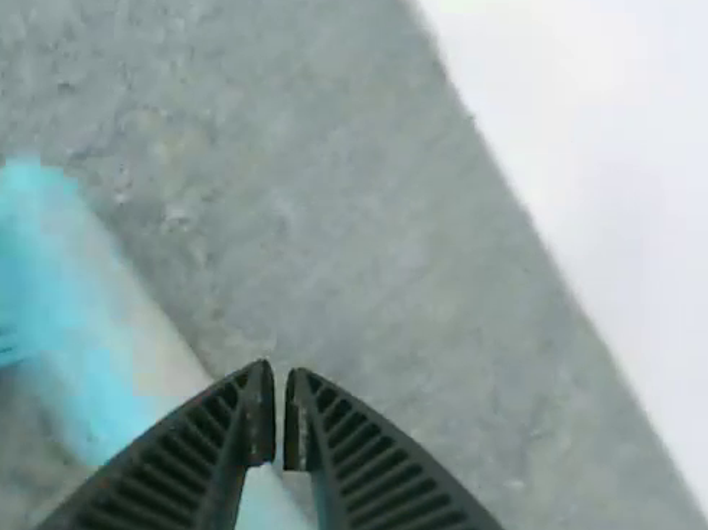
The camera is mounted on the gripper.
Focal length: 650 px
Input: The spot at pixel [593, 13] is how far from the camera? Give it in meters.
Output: 0.353 m, roughly.
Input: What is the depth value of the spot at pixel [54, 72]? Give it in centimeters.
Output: Maybe 29.2 cm.
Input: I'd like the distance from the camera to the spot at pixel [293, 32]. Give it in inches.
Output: I'd say 14.7 in.
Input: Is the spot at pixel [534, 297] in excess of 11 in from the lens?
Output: yes
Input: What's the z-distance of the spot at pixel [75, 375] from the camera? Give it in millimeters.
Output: Estimated at 261 mm.
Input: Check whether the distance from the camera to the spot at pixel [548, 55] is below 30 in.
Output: yes
